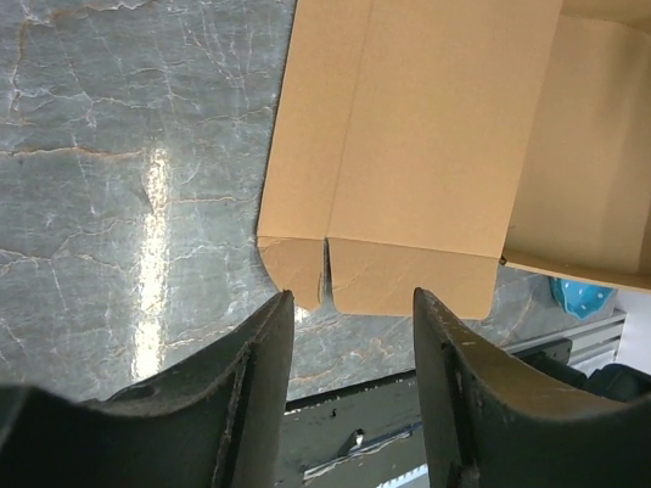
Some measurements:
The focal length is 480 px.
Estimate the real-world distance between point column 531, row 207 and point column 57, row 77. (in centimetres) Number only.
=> 42.2
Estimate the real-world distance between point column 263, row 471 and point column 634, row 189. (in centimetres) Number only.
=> 51.2
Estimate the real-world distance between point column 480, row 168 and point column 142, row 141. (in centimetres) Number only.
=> 27.5
